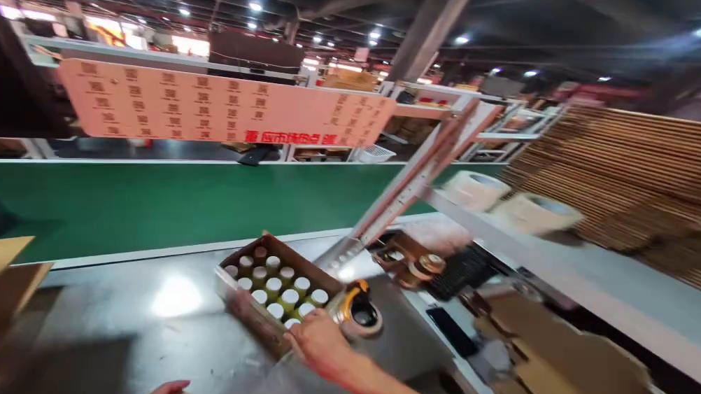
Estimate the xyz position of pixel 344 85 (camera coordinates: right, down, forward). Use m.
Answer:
(-0.036, -0.964, 1.424)

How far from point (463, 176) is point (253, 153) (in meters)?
1.458

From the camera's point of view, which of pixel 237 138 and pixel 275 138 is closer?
pixel 237 138

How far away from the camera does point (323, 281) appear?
61.1cm

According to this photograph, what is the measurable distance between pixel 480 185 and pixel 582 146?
0.850ft

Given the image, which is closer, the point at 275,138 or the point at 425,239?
the point at 275,138

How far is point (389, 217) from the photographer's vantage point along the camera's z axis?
0.991 meters

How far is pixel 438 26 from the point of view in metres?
3.007

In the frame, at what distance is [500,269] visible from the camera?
147.0 centimetres

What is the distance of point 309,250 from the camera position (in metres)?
1.041

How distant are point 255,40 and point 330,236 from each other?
1.380 metres

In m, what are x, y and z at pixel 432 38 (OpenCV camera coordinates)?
(1.027, -2.735, 3.114)

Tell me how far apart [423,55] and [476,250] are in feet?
11.184

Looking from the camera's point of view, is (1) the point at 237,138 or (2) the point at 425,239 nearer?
(1) the point at 237,138

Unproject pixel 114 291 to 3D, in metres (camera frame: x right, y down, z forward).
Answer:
(-0.747, 0.419, 0.556)

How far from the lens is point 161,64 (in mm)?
782

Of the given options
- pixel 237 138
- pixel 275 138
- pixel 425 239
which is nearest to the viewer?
pixel 237 138

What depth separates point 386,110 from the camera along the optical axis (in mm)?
532

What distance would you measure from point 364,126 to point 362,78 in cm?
122.2

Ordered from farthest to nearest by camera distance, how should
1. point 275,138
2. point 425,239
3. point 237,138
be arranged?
point 425,239, point 275,138, point 237,138

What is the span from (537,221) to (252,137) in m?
0.747

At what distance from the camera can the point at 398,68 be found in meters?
3.656

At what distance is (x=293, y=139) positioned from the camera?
47.2cm
